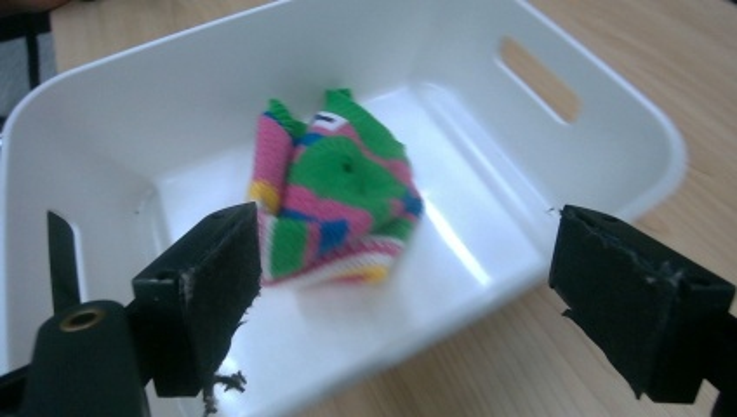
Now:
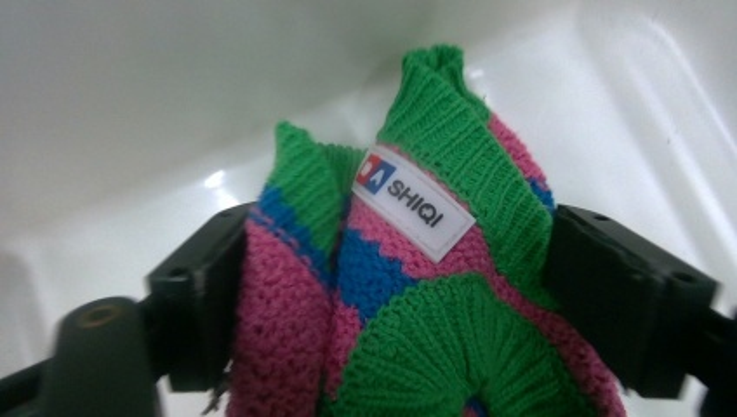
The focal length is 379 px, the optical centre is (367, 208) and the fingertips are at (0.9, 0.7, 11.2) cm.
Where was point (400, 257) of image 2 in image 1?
[321, 132]
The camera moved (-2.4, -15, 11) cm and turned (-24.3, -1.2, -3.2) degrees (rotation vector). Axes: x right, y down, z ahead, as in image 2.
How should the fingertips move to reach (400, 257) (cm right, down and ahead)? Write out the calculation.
Same point in image 1: (321, 132)
Lens distortion: small
Without the rotation = (321, 132) rotated by (24.3, 1.2, 3.2) degrees = (331, -66)
Disparity in y = -66 - 257 = -323 px
Pixels from centre = -66 - 208 = -274 px
Depth = (focal length × move down - pixels from centre × move ahead) / disparity = (379 × (-15) - (-274) × 11) / (-323) = (-5685 - (-3014)) / (-323) = -2671 / (-323) = 8.3 cm
Right of the camera = (x - centre x) × depth / focal length = (400 - 367) × 8.3 / 379 = 0.7 cm
Down from the camera = (y - centre y) × depth / focal length = (257 - 208) × 8.3 / 379 = 1.1 cm
From the fingertips = (right, down, depth) - fingertips = (0.7, 1.1, 8.3) - (0.9, 0.7, 11.2) = (-0.2, 0.4, -2.9) cm
Would closing now pinch that exact spot? maybe
